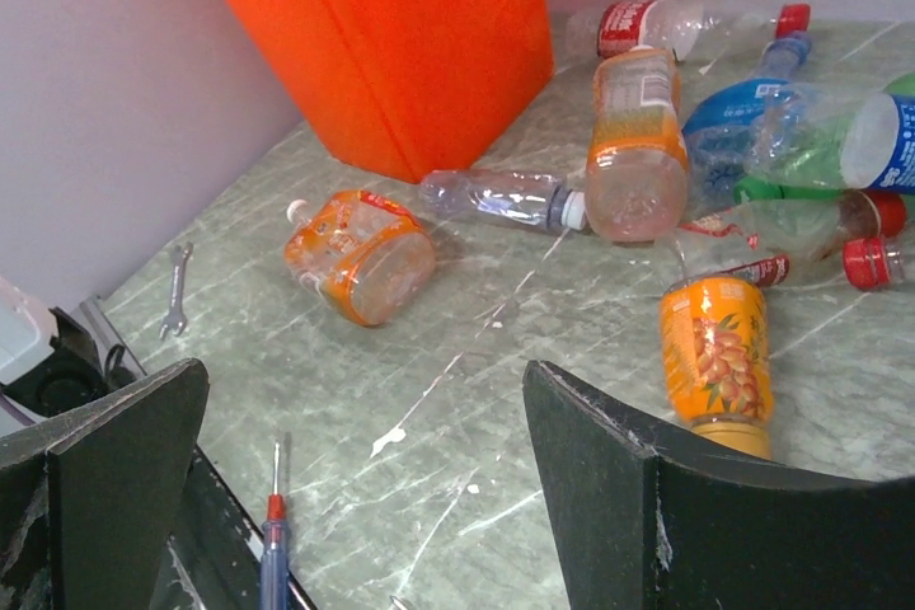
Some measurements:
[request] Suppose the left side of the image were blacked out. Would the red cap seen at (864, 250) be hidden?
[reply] no
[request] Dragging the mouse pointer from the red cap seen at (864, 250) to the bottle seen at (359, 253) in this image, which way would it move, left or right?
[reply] left
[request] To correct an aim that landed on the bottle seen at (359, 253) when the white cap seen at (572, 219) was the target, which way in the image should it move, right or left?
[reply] right
